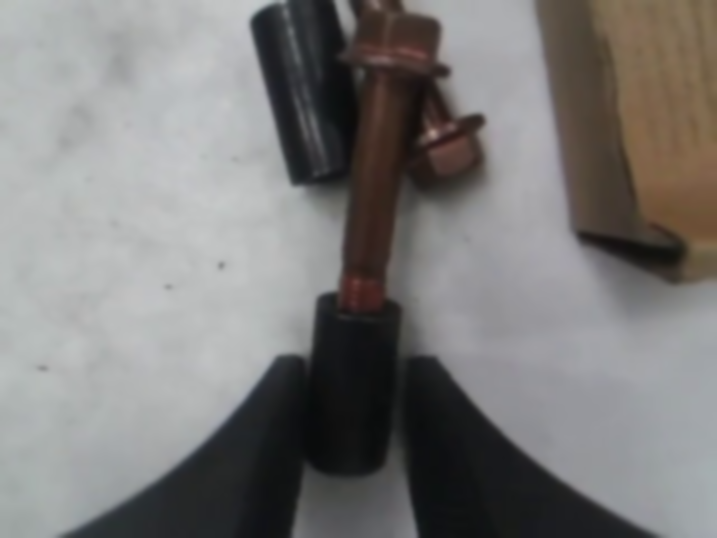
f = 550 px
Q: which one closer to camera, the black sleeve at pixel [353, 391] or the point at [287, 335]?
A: The black sleeve at pixel [353, 391].
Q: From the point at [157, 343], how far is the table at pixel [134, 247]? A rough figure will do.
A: 2 centimeters.
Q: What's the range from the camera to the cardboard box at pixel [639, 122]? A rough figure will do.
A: 11 centimeters.
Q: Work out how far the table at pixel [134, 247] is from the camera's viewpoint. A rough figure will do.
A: 12 centimeters.
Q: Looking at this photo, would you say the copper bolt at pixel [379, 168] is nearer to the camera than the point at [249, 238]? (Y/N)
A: Y.
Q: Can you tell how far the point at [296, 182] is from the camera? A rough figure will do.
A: 11 centimeters.
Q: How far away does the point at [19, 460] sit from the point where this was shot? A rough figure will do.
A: 13 centimeters.
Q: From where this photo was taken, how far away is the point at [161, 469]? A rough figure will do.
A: 13 centimeters.
